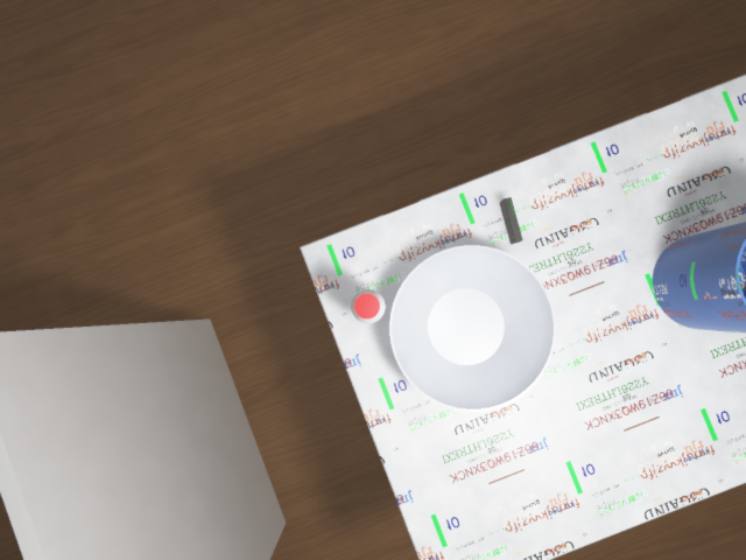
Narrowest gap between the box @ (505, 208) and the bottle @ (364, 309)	19.3 centimeters
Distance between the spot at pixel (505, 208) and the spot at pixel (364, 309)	25.5 centimeters
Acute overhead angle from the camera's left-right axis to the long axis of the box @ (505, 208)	76°
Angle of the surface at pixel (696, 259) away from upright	0°
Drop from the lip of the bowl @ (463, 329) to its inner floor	5.6 centimeters
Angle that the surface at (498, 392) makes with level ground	51°
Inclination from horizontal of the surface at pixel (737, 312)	90°
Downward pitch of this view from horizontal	87°
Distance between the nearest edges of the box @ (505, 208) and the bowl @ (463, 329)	3.8 centimeters
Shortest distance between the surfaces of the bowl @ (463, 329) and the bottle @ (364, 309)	0.9 centimeters
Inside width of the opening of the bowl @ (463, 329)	20.6 centimeters
